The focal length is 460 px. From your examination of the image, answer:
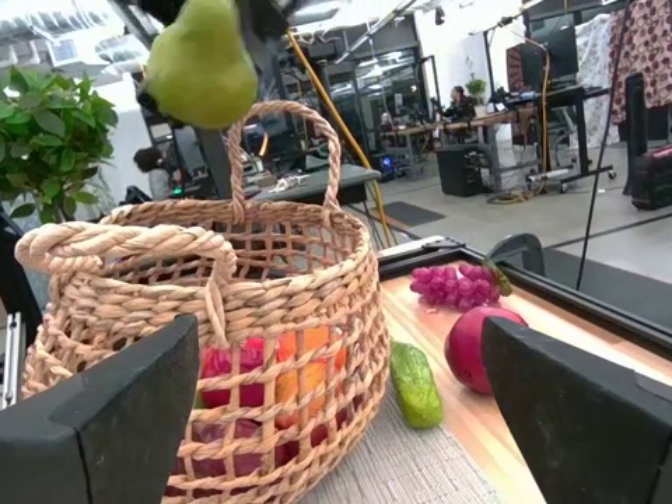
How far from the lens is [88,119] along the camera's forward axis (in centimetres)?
53.8

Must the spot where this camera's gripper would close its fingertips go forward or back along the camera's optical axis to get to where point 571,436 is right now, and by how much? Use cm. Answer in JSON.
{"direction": "back", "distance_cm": 3.1}

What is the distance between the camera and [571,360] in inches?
3.20

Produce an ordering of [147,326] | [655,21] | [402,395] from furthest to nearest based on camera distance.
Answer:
[655,21], [402,395], [147,326]

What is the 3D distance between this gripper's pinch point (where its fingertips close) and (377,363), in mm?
223

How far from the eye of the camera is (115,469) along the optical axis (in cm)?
6.6

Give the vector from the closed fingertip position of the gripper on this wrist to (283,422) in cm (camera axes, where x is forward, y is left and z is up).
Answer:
(15.4, 3.5, -8.1)

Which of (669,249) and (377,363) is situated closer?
(377,363)

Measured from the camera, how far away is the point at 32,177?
533mm

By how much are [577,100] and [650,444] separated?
16.487 feet

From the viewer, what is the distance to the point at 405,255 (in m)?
0.870

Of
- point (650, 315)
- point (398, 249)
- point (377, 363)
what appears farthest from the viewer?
point (650, 315)

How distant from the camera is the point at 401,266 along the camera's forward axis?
0.812 meters

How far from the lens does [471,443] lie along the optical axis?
1.222 feet

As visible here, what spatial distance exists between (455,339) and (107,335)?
1.000ft

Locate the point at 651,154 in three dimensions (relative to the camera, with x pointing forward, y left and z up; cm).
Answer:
(349.4, -234.0, 72.3)

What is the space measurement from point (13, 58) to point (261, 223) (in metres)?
4.806

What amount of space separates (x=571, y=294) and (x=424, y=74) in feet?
16.647

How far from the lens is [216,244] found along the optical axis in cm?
19.7

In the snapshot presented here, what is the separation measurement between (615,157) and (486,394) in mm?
5195

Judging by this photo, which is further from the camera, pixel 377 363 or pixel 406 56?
pixel 406 56

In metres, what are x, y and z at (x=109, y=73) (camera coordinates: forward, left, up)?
(4.264, 2.212, 1.745)

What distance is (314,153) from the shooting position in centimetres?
157.6

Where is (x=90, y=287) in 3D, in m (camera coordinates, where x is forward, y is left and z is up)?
(0.272, 0.154, -0.022)

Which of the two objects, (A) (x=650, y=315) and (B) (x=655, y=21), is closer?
(A) (x=650, y=315)

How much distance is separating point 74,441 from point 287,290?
0.196m

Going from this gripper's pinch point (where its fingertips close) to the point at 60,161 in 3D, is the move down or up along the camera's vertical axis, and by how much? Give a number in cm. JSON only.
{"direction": "up", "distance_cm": 13.0}
